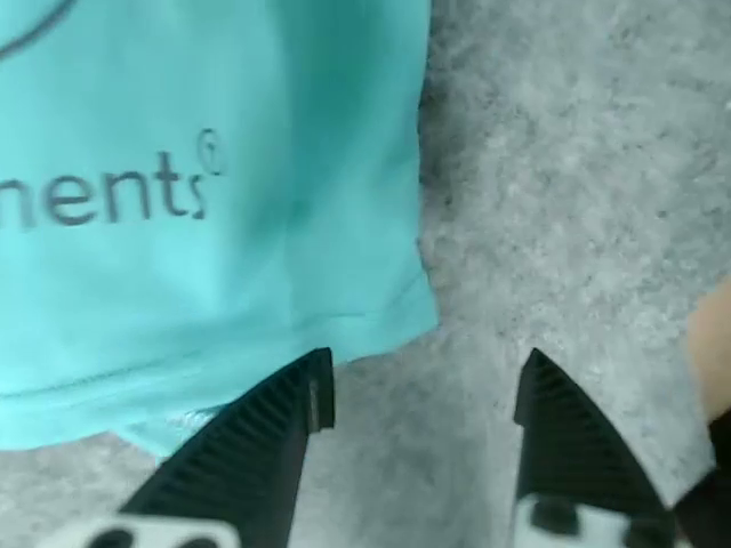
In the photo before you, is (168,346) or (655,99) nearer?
(655,99)

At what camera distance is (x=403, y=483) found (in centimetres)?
20.3

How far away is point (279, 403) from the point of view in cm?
10.8

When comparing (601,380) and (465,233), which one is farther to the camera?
(601,380)

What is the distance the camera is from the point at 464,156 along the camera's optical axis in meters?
0.153

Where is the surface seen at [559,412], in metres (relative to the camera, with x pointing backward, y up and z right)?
(-0.103, -0.027, 0.039)

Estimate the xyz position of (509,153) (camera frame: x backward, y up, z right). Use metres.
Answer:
(-0.152, 0.036, 0.043)

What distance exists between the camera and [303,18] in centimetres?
13.6

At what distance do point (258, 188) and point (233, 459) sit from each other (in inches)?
3.27

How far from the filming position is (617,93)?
0.146 metres

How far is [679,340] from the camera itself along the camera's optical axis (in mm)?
176

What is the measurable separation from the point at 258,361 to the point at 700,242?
0.147 metres

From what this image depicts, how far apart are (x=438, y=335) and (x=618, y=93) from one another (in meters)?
0.091

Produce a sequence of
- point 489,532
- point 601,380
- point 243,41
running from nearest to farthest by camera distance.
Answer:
point 243,41, point 601,380, point 489,532

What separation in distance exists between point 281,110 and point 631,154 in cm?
10.2

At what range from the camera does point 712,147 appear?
5.90 inches

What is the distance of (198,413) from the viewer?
0.610 ft

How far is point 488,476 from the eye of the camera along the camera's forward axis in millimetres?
201

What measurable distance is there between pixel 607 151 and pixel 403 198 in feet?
0.199

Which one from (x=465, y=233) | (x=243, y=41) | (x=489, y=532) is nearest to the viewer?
(x=243, y=41)

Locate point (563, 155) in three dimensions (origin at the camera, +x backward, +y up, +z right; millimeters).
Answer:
(-153, 35, 59)

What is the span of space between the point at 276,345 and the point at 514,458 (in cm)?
10.1

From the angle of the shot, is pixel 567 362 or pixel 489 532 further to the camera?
pixel 489 532
